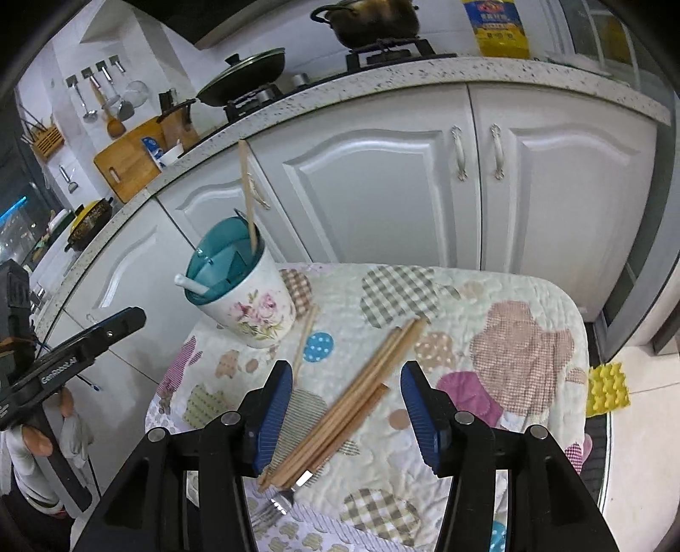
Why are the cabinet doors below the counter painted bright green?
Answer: They aren't green; the cabinet doors below the counter are white.
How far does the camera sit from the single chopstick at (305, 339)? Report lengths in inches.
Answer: 12.9
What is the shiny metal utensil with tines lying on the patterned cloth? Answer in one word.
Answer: Fork
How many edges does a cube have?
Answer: A cube has twelve edges.
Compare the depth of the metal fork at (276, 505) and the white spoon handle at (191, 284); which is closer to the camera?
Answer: metal fork
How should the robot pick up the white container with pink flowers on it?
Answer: Grip it gently around its sides and keep it upright so that the things inside don't fall out.
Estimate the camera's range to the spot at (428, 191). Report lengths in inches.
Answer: 18.1
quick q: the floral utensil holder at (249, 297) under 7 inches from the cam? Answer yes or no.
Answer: no
